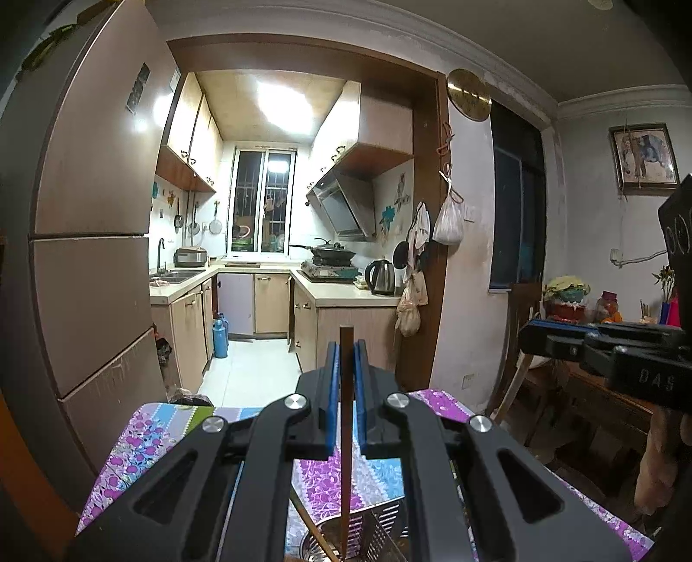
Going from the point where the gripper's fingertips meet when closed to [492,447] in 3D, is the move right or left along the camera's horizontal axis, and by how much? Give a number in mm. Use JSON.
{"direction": "right", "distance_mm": 37}

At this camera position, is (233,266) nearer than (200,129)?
No

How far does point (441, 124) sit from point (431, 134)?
0.092 metres

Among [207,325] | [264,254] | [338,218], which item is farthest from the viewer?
[264,254]

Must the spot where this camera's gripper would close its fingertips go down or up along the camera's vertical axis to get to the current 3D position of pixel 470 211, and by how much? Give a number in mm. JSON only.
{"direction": "up", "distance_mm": 427}

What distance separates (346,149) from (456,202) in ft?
2.482

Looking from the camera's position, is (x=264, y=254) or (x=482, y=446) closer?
(x=482, y=446)

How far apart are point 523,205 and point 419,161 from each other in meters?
0.880

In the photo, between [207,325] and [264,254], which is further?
[264,254]

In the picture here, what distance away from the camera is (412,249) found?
1.305 metres

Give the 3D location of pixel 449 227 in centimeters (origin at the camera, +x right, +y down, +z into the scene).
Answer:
(48.0, -27.4, 115.7)

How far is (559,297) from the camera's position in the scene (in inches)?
56.74

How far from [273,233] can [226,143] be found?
4.348ft

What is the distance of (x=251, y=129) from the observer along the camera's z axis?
2435mm

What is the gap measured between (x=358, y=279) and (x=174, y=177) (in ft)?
6.149

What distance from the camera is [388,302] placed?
1498 millimetres

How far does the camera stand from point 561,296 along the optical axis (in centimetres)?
143.1

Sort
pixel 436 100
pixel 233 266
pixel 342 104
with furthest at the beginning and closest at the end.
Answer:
1. pixel 233 266
2. pixel 342 104
3. pixel 436 100

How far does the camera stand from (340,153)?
1588mm

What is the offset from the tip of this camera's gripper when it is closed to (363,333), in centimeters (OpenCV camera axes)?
(9.7, 23.6, 136.0)

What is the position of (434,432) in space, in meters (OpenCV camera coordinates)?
(0.024, 0.040, 0.061)

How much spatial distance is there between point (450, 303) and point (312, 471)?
112.5 cm

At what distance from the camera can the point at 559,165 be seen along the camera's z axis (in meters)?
1.491

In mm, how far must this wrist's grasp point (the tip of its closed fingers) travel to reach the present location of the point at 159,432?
505

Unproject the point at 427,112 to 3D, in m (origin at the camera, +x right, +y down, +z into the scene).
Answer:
(0.455, -0.976, 1.207)

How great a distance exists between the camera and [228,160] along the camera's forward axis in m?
2.729

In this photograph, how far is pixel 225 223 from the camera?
9.395 ft
